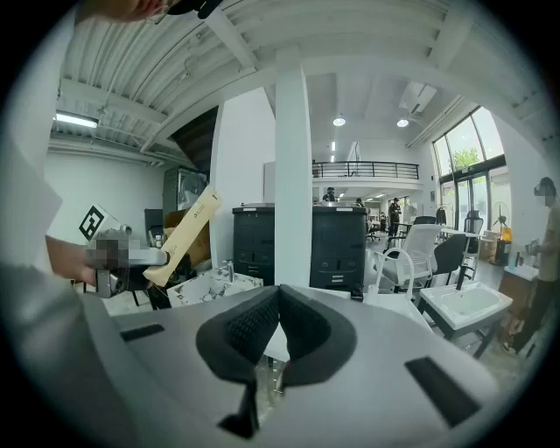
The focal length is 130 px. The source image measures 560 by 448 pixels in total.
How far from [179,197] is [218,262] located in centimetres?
119.7

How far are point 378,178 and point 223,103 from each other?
638.5 cm

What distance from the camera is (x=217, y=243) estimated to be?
4.330ft

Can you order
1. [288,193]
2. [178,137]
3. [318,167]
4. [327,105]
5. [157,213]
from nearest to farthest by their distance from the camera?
[288,193]
[178,137]
[157,213]
[327,105]
[318,167]

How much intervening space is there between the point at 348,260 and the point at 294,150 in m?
0.94

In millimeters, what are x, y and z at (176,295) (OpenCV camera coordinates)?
(-596, 423, 587)

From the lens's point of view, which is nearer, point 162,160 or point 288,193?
point 288,193

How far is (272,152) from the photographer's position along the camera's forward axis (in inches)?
105.88

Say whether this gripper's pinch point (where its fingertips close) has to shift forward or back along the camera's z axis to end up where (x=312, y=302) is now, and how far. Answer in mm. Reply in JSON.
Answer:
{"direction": "back", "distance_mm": 30}

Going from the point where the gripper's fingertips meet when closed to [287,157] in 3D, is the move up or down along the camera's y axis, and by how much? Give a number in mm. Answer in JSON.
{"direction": "up", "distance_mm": 450}

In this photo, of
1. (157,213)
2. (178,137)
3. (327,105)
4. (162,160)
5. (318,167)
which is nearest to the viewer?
(178,137)

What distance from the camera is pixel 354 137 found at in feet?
15.64

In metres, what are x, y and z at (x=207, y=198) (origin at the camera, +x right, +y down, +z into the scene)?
(-0.135, -0.045, 0.228)

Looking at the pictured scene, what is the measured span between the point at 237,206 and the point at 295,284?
1196mm

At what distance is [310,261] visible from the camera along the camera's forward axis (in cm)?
100.9

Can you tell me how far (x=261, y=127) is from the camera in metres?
2.10

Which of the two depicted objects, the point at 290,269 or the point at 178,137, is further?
the point at 178,137

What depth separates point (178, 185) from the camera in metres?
1.64

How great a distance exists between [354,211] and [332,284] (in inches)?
25.28

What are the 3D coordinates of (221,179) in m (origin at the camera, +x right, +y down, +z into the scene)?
(-0.635, -0.463, 1.343)

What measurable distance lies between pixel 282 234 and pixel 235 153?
1314 mm

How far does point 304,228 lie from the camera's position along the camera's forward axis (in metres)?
0.77

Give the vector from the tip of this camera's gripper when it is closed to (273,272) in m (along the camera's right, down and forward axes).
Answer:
(-0.053, 0.425, 1.092)

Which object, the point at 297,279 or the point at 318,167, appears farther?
the point at 318,167

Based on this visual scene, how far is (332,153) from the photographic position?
213.90 inches

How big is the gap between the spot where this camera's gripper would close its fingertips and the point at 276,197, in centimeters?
73.2

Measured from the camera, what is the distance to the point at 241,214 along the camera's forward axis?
1.28m
